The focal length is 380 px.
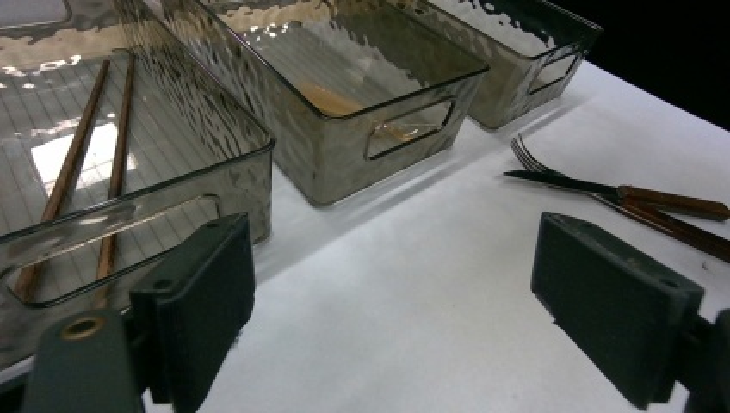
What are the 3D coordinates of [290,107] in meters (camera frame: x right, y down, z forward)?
(-0.046, -0.060, 0.227)

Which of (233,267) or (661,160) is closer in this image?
(233,267)

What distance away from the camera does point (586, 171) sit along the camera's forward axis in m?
0.343

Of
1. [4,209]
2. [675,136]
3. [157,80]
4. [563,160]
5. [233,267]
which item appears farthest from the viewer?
[675,136]

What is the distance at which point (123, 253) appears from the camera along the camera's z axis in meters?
0.209

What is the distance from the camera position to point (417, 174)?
0.987ft

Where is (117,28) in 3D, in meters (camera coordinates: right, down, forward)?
(-0.219, -0.158, 0.328)

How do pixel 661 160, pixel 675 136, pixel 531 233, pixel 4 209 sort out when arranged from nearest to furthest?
pixel 4 209
pixel 531 233
pixel 661 160
pixel 675 136

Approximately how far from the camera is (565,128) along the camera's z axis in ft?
1.272

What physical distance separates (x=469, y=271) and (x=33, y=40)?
0.385 m

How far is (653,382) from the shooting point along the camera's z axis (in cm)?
6.6

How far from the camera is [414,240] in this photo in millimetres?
256

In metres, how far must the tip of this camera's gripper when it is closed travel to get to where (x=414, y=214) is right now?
0.161

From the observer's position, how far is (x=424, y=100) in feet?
0.805

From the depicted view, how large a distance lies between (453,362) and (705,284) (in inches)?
8.40

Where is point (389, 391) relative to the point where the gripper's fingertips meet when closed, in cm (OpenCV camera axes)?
(0.3, 8.6, 7.4)

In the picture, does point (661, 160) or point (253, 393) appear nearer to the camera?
point (253, 393)

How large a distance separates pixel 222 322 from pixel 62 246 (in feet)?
0.353

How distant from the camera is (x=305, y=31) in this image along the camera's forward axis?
16.99 inches

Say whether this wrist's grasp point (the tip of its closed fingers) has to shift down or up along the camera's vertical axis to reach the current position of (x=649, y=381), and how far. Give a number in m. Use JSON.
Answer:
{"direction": "down", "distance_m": 0.024}

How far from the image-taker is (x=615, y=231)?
0.970 ft

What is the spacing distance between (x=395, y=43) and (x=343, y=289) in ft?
0.780

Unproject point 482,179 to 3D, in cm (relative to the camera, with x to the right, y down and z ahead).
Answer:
(9.8, -2.2, 31.0)

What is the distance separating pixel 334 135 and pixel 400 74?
6.70 inches

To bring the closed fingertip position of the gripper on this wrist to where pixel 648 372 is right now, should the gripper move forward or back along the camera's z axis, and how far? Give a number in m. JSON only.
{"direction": "back", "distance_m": 0.047}

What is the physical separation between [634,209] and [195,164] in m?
0.345

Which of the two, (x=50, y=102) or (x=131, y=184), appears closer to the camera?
(x=131, y=184)
